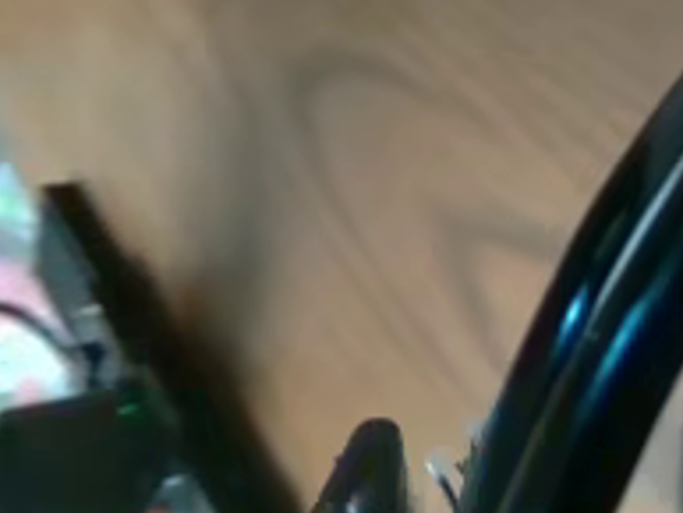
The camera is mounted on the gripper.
lens-to-spot at (518, 44) distance:
32 centimeters
depth to the spot at (44, 61):
72 centimeters
the spot at (412, 231) distance from lens:
38 centimeters
depth to the spot at (132, 334):
57 centimeters
depth to the spot at (90, 454):
51 centimeters
